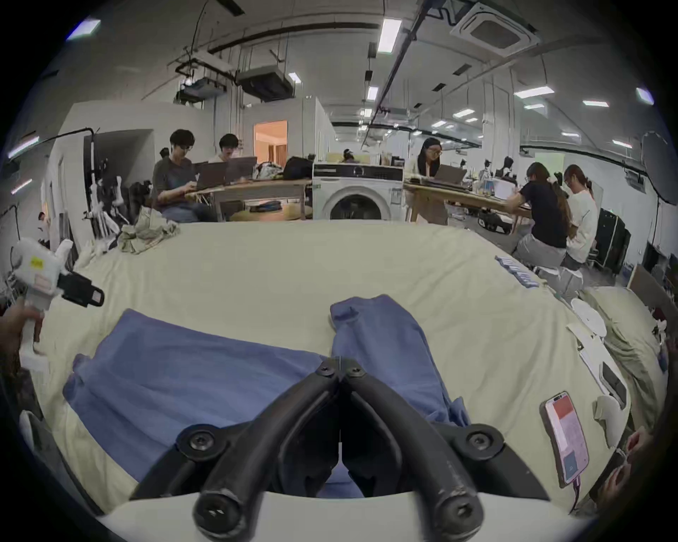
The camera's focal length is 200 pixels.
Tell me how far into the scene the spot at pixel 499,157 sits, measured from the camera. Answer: 12.9 ft
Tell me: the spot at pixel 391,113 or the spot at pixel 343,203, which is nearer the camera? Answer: the spot at pixel 343,203
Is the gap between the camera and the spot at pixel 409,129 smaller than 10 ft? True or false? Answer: false
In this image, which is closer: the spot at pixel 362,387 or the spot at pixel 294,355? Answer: the spot at pixel 362,387
